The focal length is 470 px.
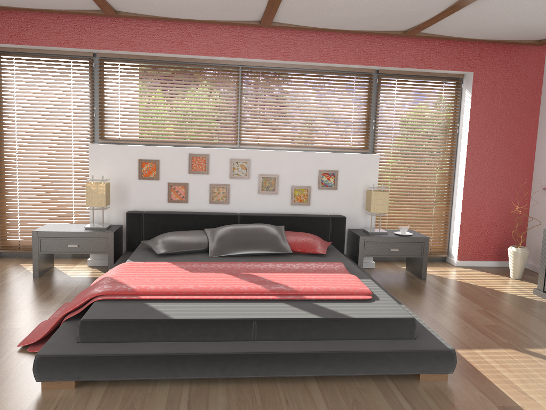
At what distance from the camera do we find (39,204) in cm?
484

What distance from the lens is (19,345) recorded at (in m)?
2.79

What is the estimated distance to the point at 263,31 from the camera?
4.70 meters

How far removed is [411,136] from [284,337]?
3333 millimetres

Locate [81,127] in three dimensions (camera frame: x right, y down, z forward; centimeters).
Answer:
(-193, -78, 478)

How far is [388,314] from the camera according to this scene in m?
2.73

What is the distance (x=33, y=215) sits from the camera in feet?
15.9

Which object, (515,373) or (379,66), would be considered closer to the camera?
(515,373)

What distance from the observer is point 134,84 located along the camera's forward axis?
4785mm

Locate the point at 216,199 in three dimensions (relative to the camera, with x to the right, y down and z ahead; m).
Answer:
(-0.57, -0.06, 4.76)

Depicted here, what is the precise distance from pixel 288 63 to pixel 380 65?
957 millimetres

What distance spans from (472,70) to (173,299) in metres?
3.99

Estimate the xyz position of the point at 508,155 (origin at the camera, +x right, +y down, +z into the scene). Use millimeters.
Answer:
(2577, -539, 5165)

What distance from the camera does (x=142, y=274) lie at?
318cm

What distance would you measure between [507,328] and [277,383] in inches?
75.4

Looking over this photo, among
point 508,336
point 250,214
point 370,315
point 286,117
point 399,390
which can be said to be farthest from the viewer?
point 286,117

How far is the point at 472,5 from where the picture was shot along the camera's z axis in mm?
3628

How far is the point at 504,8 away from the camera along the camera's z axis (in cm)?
361

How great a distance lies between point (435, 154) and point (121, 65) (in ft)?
11.4

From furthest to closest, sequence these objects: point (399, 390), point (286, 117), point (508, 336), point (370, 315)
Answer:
1. point (286, 117)
2. point (508, 336)
3. point (370, 315)
4. point (399, 390)

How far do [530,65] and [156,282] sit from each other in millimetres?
4518

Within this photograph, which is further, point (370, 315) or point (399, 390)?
point (370, 315)

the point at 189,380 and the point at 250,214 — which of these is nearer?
the point at 189,380
